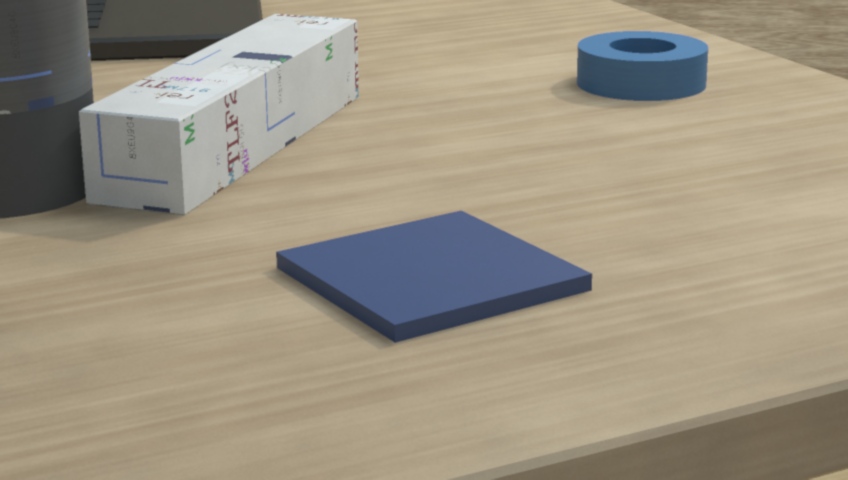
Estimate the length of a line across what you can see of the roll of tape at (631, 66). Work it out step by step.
Real size ≈ 6.1 cm
Opposite edges: (577, 66), (707, 66)
Apparent size = 707 - 577 = 130 px
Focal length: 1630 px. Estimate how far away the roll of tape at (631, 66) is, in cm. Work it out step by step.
Distance = focal length · real size / apparent size = 1630 · 6.1 / 130 = 76.5 cm
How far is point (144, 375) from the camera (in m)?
0.48
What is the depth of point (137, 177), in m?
0.61
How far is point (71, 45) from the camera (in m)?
0.61
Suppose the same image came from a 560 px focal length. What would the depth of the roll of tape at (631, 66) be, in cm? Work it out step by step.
Distance = focal length · real size / apparent size = 560 · 6.1 / 130 = 26.3 cm
